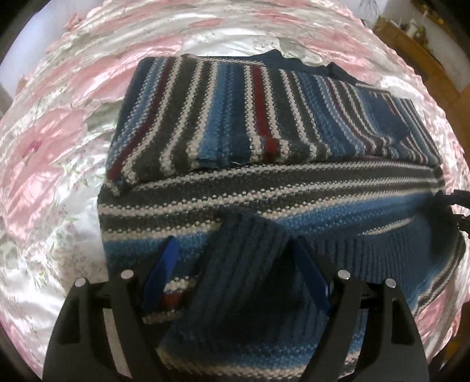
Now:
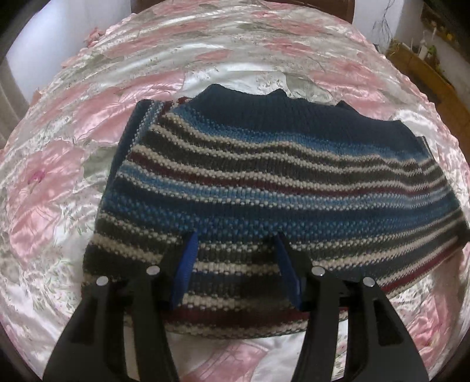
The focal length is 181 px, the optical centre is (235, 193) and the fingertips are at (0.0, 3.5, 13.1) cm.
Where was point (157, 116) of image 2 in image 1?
[163, 69]
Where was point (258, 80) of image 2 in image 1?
[253, 42]
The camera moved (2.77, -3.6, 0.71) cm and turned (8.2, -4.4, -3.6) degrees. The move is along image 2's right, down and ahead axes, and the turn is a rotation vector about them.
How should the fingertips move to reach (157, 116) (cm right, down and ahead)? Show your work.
In image 1: (163, 69)
Lens distortion: too large to triangulate
Estimated depth: about 18.3 cm
Right of the camera: about -9.0 cm
Down from the camera: about -9.0 cm
Offset = (right, down, depth) - fingertips = (-9.0, -9.0, 18.3) - (0.0, 3.5, 13.1) = (-9.0, -12.5, 5.2) cm
Would the fingertips close on that exact spot? no
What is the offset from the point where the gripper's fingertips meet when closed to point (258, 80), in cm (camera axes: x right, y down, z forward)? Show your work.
In image 1: (253, 42)
Lens distortion: too large to triangulate
Estimated depth: about 24.8 cm
Right of the camera: about 3.6 cm
Down from the camera: about -18.0 cm
Offset = (right, down, depth) - fingertips = (3.6, -18.0, 24.8) - (0.0, 3.5, 13.1) = (3.6, -21.5, 11.7) cm
Would the fingertips close on that exact spot? no
